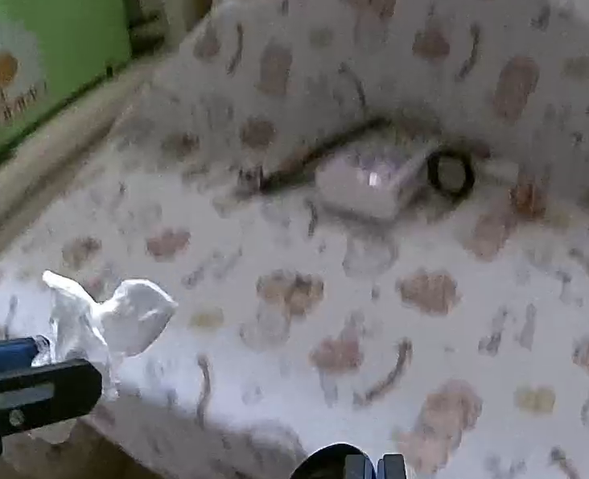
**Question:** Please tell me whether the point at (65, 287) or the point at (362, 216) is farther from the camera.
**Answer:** The point at (362, 216)

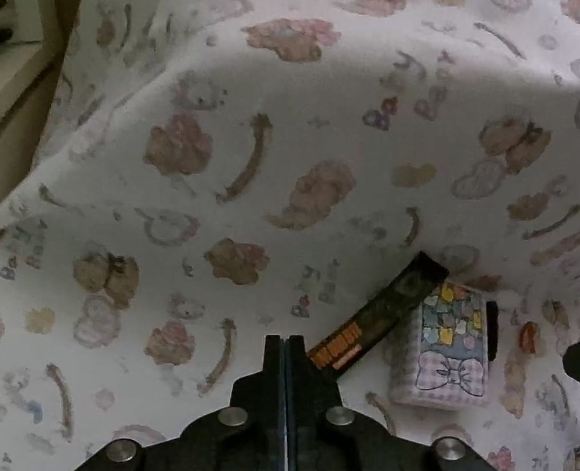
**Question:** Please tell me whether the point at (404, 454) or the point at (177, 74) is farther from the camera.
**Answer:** The point at (177, 74)

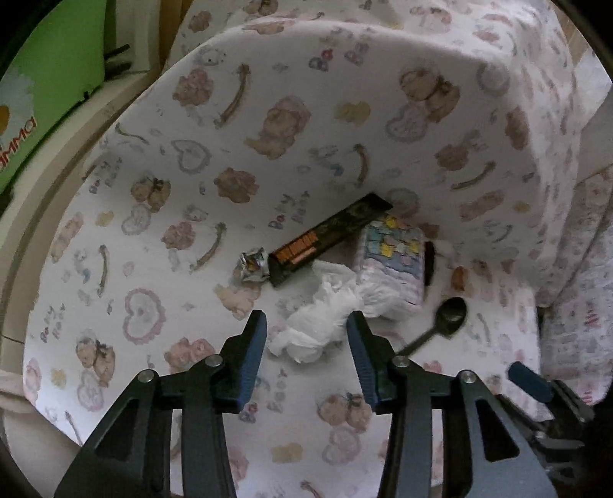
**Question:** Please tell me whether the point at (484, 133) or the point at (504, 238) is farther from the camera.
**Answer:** The point at (504, 238)

